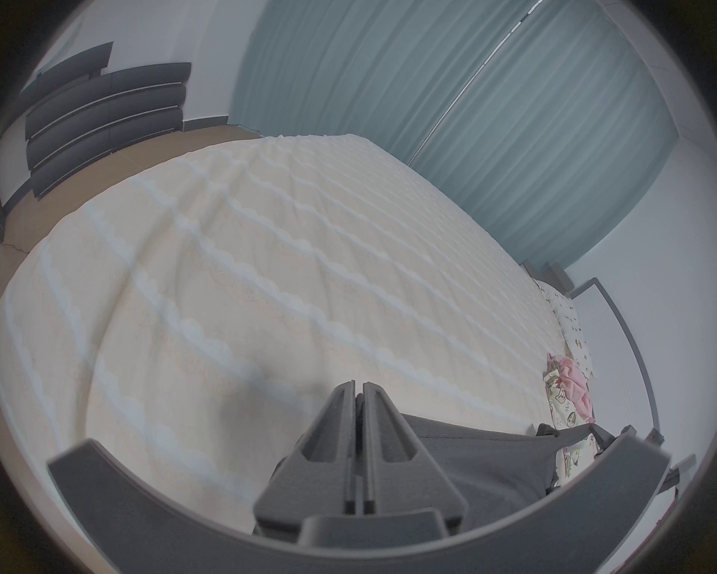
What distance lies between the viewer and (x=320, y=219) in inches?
11.24

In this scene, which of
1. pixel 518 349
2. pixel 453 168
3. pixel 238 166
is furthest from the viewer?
pixel 453 168

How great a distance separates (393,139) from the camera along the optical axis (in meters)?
1.139

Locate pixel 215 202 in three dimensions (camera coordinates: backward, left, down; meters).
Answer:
(-0.202, 0.182, -0.108)

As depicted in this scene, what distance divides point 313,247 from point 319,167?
0.911 feet

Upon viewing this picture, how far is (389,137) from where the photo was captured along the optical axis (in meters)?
1.137

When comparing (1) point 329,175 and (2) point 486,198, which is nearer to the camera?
(1) point 329,175

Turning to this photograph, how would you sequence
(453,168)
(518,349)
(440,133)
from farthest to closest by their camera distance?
(453,168), (440,133), (518,349)

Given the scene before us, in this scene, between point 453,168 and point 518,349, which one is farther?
point 453,168

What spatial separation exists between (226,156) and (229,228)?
0.186m

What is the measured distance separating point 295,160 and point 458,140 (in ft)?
4.066

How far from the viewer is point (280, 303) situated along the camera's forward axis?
7.03 inches

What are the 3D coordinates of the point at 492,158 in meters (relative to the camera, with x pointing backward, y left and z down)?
(-1.002, -0.919, -0.872)

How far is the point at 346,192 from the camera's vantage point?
38.7 centimetres

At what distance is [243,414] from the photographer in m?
0.112

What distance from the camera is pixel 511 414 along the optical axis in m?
0.244

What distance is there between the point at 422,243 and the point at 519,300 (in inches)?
21.40

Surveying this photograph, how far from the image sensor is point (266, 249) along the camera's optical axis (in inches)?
8.17

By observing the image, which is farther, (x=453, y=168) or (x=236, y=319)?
(x=453, y=168)

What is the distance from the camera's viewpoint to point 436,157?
112.9 cm

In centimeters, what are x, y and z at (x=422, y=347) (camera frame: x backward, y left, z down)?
(-23.3, -8.3, 7.8)

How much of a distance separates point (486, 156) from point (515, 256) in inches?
35.47

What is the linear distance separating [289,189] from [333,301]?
220mm
